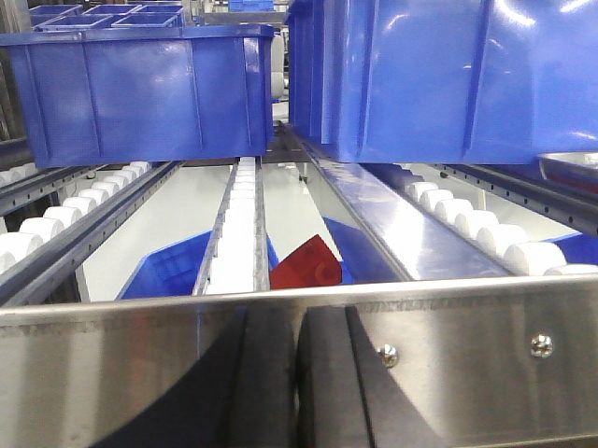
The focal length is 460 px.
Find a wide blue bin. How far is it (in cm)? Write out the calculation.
Location: (113, 95)
Edges: (20, 100), (270, 89)
Size in pixels = √((270 - 20)² + (100 - 89)²) = 250 px
Physical size ≈ 32.1 cm
Distance = focal length · physical size / size in pixels = 460 · 32.1 / 250 = 59.1 cm
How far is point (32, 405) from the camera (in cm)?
15.2
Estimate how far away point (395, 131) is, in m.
0.432
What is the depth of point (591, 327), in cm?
15.2
